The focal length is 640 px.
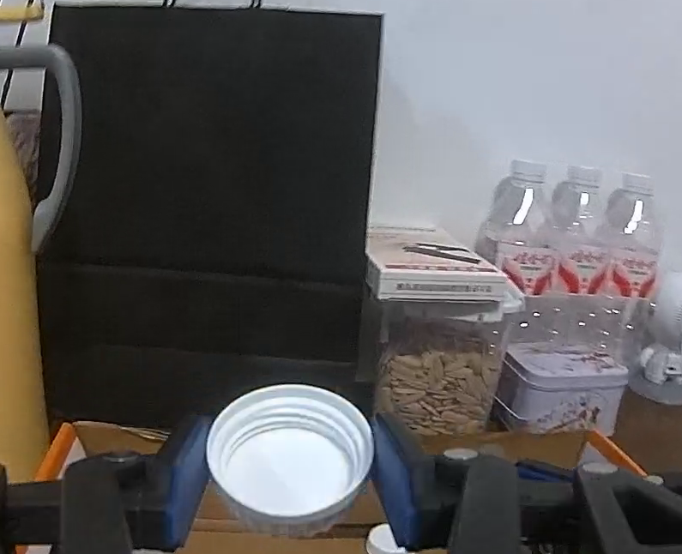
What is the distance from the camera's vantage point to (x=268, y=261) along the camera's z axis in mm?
471

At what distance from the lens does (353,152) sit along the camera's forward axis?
45.4 centimetres

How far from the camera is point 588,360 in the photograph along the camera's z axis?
0.538m

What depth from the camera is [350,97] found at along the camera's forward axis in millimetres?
444

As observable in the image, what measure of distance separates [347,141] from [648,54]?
1.205 feet

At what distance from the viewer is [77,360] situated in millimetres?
471

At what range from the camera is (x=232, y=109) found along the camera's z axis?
0.445 metres

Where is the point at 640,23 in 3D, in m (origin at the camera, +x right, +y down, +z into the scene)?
(0.312, -0.258, 0.573)

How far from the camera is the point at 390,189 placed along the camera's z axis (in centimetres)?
58.7

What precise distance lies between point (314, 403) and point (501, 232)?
463mm

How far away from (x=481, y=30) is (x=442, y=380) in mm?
320

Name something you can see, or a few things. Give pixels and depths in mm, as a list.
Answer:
- white threaded lid [290,458]: 138 mm

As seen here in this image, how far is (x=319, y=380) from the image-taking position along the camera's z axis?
489 mm

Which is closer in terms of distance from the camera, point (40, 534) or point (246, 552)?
point (40, 534)

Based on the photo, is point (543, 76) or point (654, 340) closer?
point (543, 76)

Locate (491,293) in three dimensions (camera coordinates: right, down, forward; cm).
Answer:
(10.8, 1.2, 45.4)

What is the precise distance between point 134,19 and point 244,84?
97mm

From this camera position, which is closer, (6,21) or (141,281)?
(6,21)
